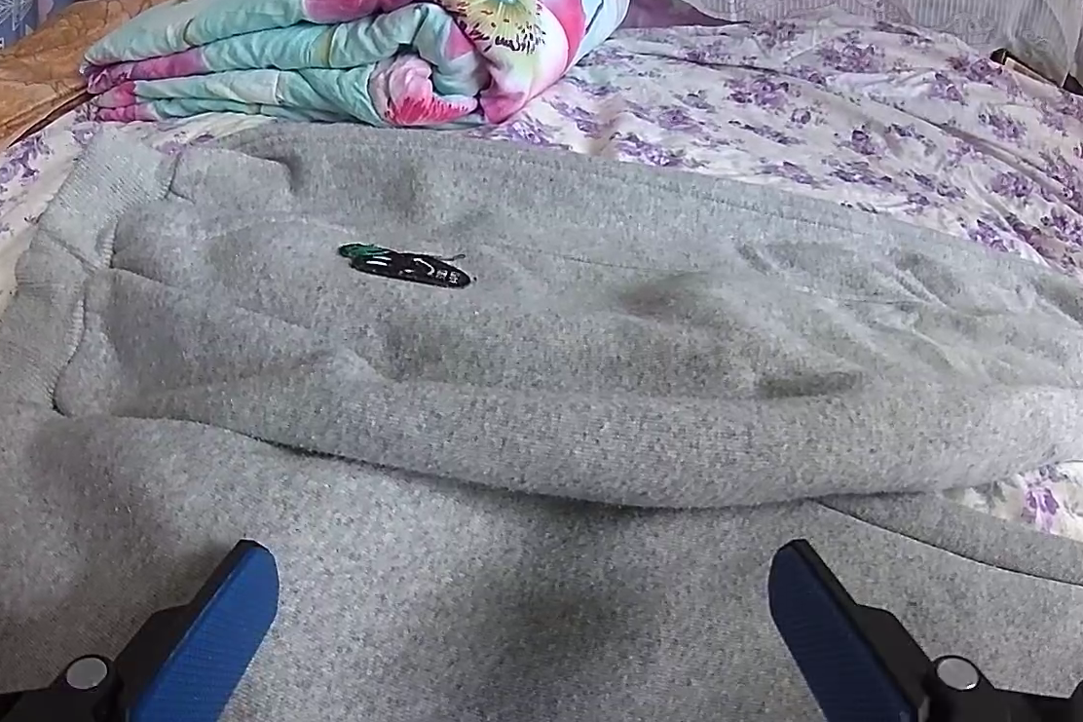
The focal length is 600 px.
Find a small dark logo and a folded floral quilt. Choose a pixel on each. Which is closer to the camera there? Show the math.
Small dark logo: pixel (406, 266), depth: about 19.1 cm
Folded floral quilt: pixel (372, 35), depth: about 33.5 cm
Compare the depths: 19.1 < 33.5
Answer: small dark logo
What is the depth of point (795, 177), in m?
0.360
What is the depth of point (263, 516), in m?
0.119
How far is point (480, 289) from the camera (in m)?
0.191
